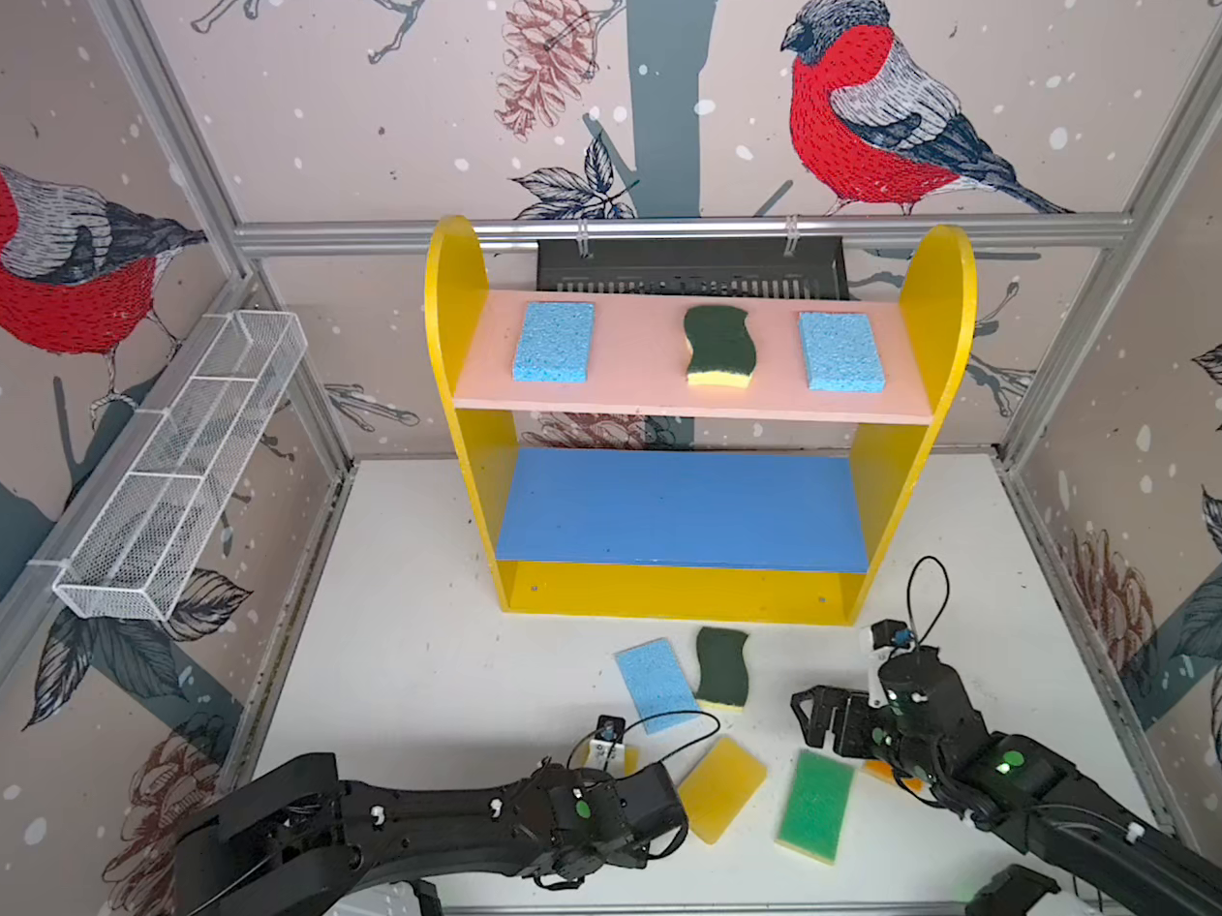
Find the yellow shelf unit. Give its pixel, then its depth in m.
(720, 532), 0.961 m
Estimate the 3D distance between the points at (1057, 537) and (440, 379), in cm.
100.9
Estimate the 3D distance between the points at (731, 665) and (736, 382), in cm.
40.6
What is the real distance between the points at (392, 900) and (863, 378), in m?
0.658
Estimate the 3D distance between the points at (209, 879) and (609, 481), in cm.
65.7
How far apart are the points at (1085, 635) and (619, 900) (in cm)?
78.8
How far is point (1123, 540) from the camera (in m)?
0.976
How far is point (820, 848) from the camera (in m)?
0.814
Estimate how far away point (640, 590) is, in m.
1.039
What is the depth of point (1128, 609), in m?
0.976
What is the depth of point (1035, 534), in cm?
118.1
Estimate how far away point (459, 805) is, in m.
0.523
